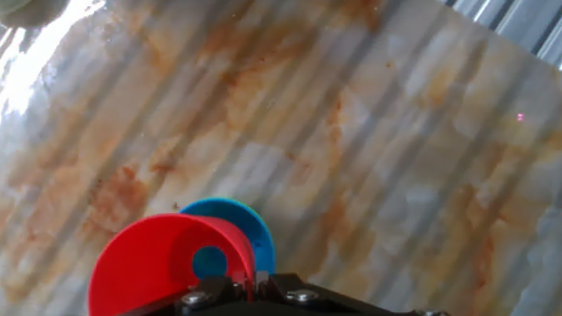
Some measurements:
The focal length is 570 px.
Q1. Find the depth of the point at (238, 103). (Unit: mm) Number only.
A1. 461

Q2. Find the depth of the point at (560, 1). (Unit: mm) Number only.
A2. 465

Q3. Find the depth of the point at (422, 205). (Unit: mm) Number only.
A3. 463

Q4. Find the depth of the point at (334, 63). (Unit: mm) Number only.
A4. 462

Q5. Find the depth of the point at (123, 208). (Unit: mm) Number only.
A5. 461

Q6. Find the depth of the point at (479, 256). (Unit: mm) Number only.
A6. 464

